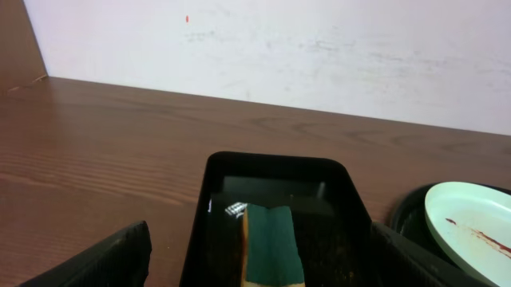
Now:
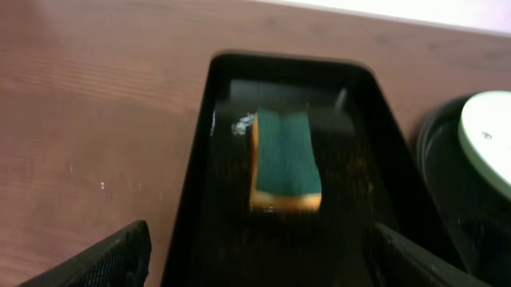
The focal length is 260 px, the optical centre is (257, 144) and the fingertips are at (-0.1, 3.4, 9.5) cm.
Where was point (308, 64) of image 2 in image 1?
[290, 162]
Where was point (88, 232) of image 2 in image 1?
out of view
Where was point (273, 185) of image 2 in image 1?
[261, 276]
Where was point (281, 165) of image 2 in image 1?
[267, 255]
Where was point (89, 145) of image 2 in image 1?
[93, 239]
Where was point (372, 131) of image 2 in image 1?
[349, 220]
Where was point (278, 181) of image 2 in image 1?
[265, 272]
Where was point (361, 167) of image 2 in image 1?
[341, 256]
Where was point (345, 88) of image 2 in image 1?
[323, 181]
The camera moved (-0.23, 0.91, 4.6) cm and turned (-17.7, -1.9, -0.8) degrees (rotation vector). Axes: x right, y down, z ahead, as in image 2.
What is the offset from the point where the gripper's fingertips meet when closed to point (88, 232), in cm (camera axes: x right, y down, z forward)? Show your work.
Same point in image 1: out of view, so can't triangulate
Depth by eye ≈ 19.3 cm
Right of the camera ≈ -12.7 cm
Down from the camera ≈ 6.7 cm
Offset = (right, down, depth) − fingertips = (-12.7, 6.7, 19.3) − (-0.1, 3.4, 9.5) = (-12.6, 3.3, 9.8) cm
Between the fingers? no
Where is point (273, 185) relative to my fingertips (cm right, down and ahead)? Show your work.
Same point in image 1: (261, 276)
Lens distortion: small
With the camera's turn undone = (261, 276) rotated by (17.7, 1.9, 0.8) degrees = (268, 186)
Disparity in x = 268 − 273 = -5 px, too small to triangulate
Depth by eye ≈ 20.0 cm
Right of the camera = (x − centre x) × depth / focal length = (273 − 257) × 20.0 / 260 = 1.2 cm
Down from the camera = (y − centre y) × depth / focal length = (185 − 144) × 20.0 / 260 = 3.2 cm
Offset = (right, down, depth) − fingertips = (1.2, 3.2, 20.0) − (-0.1, 3.4, 9.5) = (1.3, -0.2, 10.5) cm
Between the fingers? no
